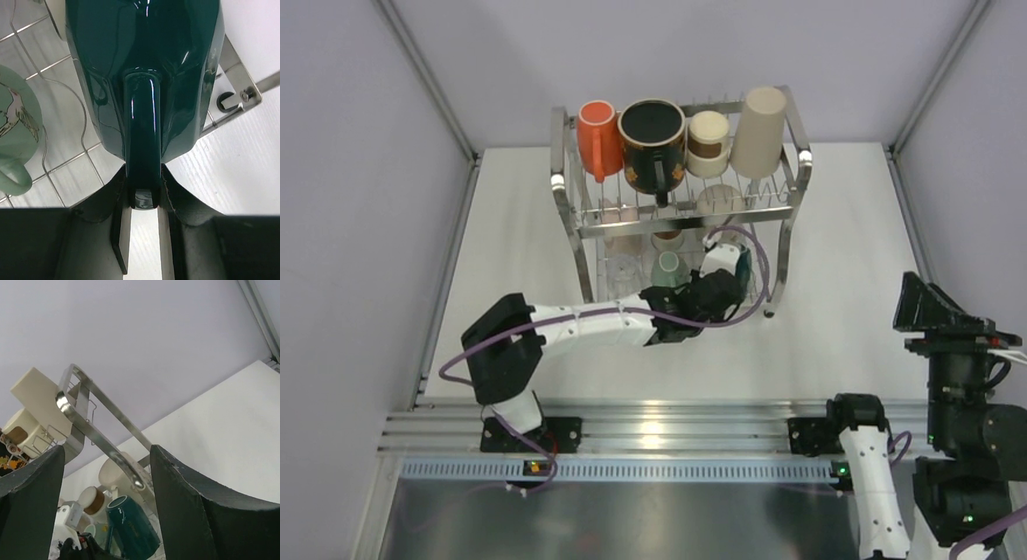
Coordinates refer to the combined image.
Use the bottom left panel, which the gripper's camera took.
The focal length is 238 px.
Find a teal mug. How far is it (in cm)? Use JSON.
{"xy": [133, 527], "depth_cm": 45.1}
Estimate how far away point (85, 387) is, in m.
0.55
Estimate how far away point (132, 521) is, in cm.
45.4
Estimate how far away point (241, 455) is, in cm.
56.3
